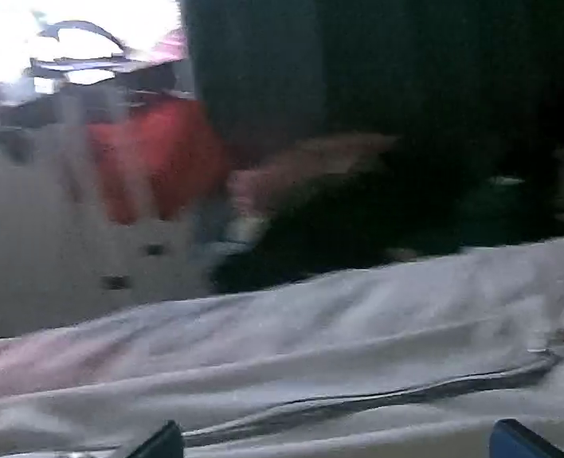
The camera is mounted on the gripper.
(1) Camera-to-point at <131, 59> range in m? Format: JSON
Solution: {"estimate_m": 1.36}
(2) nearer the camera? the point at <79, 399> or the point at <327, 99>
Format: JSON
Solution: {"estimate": "point at <79, 399>"}
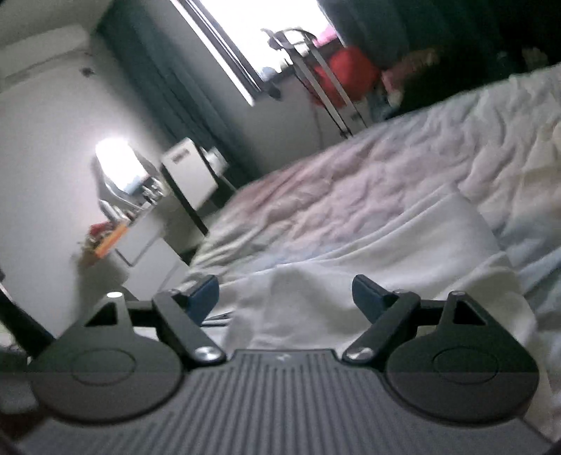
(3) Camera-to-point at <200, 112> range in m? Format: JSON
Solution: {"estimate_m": 1.77}
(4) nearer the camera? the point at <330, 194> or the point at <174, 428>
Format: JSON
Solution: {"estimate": "point at <174, 428>"}
